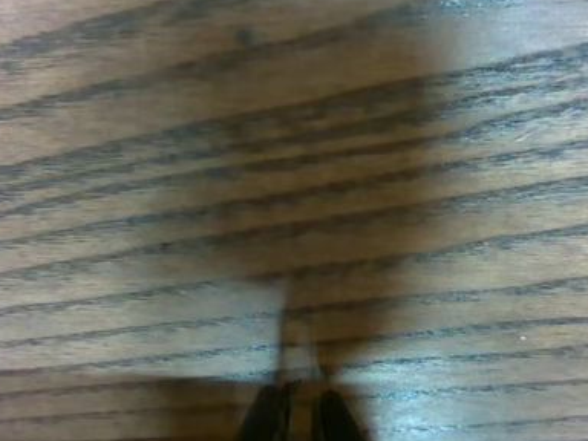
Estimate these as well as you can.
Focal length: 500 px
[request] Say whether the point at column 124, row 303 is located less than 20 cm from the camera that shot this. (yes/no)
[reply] yes
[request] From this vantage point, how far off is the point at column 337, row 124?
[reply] around 8.9 cm
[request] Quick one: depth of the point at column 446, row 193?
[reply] around 9.0 cm
